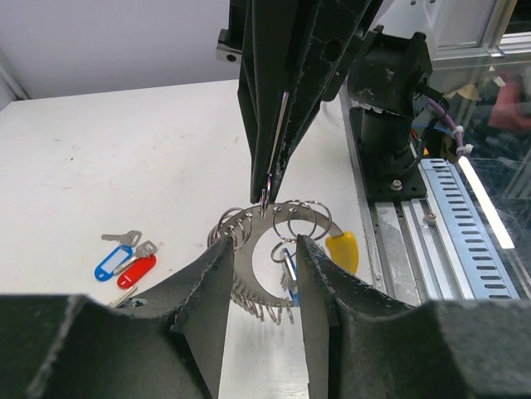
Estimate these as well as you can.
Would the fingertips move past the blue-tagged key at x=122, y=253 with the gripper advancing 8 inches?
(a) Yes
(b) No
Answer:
(a)
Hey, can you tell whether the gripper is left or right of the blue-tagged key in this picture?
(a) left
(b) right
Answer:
(b)
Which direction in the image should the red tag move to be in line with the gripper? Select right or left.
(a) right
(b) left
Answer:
(a)
